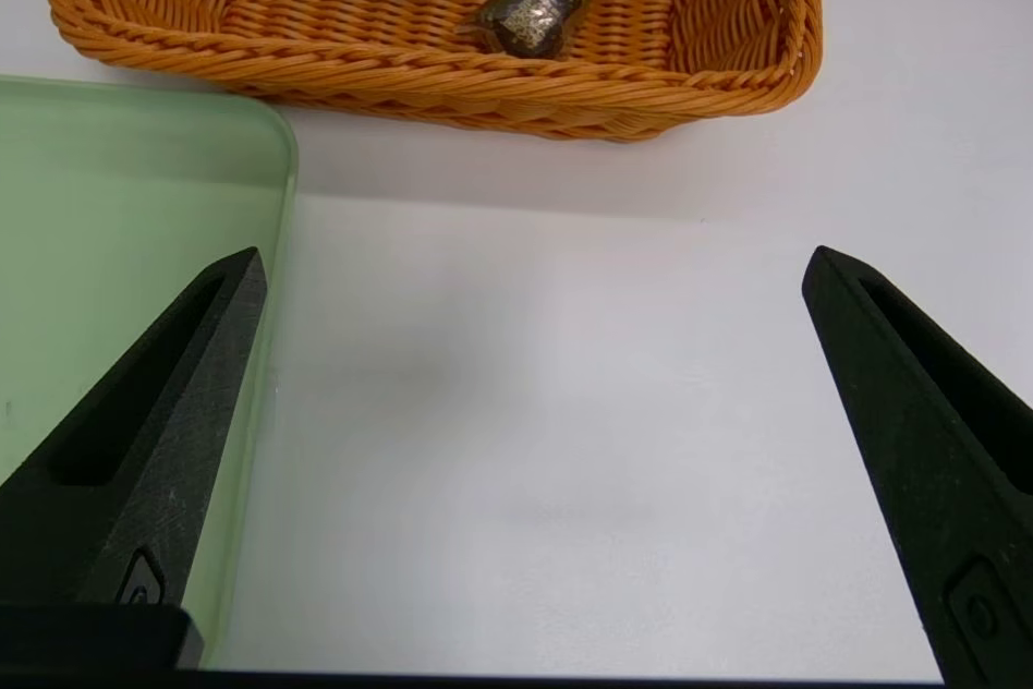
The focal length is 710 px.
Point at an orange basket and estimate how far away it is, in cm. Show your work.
Pixel: (444, 80)
Edges: (55, 22), (819, 22)
Size in pixels = 819 − 55 = 764 px
Actual size ≈ 29.0 cm
Distance = focal length × actual size / size in pixels = 710 × 29.0 / 764 = 27.0 cm
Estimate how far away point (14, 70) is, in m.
0.350
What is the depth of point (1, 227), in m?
0.323
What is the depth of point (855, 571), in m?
0.296
